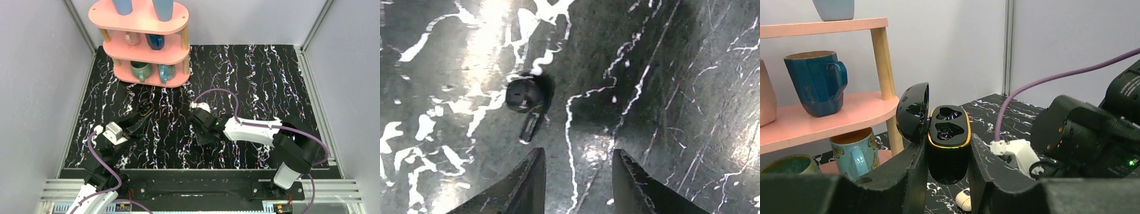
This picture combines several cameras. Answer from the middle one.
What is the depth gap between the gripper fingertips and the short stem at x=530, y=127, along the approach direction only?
2.2 cm

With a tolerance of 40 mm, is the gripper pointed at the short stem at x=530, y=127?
yep

